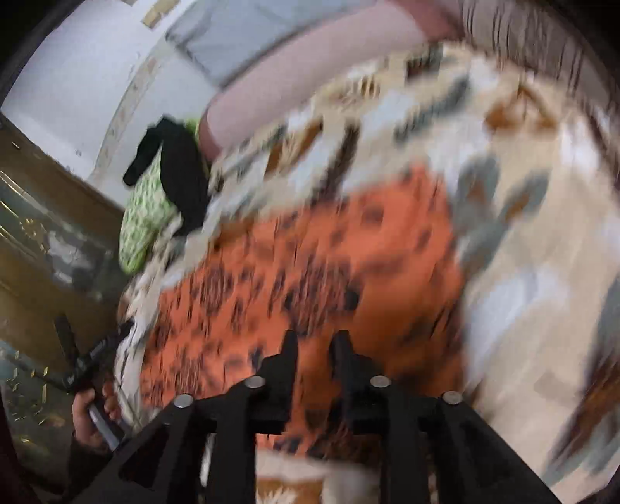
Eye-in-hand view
Which of the two, the surface at x=266, y=78 or the garment at x=329, y=271, is further from the camera? Answer: the surface at x=266, y=78
Check which of the surface at x=131, y=349 and the surface at x=279, y=187 is farther from the camera. Answer: The surface at x=131, y=349 is more distant.
